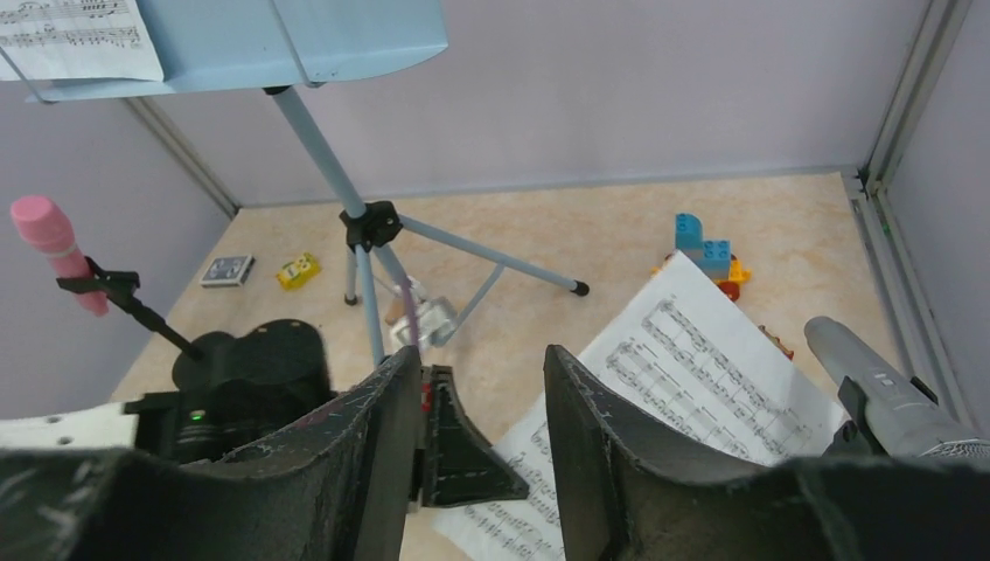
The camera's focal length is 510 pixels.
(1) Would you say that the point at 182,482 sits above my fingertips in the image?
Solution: no
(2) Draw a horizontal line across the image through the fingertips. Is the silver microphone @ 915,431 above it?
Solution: no
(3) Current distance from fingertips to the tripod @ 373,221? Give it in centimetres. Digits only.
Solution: 37.3
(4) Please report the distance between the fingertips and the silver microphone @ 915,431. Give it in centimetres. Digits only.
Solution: 25.1
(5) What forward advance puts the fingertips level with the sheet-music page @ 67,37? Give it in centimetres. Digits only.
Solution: 28.5
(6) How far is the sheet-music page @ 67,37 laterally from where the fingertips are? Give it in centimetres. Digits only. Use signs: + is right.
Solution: -30.2
